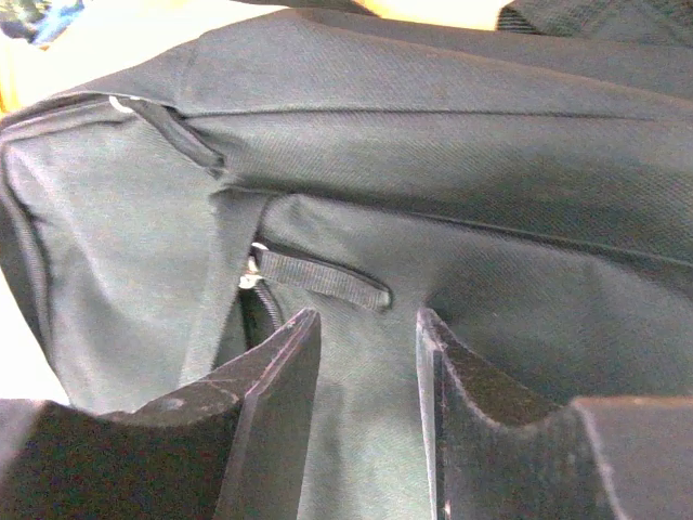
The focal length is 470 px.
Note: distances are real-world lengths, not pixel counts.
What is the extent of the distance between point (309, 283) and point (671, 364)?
11.6 cm

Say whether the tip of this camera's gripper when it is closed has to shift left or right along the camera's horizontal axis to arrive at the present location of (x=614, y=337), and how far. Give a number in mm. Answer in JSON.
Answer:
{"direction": "right", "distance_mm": 66}

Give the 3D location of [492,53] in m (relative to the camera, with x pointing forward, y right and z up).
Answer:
(0.137, 0.044, 0.063)

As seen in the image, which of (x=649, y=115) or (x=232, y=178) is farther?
(x=232, y=178)

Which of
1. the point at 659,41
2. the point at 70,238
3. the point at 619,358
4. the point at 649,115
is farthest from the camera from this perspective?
the point at 70,238

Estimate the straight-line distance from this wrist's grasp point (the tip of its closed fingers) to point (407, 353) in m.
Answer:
0.028

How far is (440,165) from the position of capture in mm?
127

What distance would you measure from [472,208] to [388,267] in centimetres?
3.8

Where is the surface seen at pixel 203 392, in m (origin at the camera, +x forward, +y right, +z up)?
(0.082, -0.024, -0.023)

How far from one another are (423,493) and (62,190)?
210 mm

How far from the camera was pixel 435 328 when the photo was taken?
119 mm

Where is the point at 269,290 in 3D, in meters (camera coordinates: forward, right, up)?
(0.196, -0.031, -0.013)

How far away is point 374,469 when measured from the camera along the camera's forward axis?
18.6cm

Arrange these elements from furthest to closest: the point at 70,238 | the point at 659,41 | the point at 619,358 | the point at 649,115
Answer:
the point at 70,238 → the point at 659,41 → the point at 619,358 → the point at 649,115

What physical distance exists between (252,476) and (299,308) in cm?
11.6

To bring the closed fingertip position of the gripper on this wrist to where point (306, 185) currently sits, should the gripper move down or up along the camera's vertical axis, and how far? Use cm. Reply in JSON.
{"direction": "up", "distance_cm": 4.4}

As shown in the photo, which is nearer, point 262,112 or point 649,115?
point 649,115

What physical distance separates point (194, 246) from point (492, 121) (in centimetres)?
15.2

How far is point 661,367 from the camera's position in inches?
4.54

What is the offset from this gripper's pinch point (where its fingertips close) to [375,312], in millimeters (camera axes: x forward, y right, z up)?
(20, 4, 0)

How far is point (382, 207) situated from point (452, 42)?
5.7 cm

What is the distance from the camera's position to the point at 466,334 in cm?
14.8

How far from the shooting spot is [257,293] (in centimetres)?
20.0

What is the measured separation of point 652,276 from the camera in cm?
11.3

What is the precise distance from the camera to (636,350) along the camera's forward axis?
11.8cm

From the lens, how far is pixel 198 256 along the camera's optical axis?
22.2cm

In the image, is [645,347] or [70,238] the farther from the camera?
[70,238]
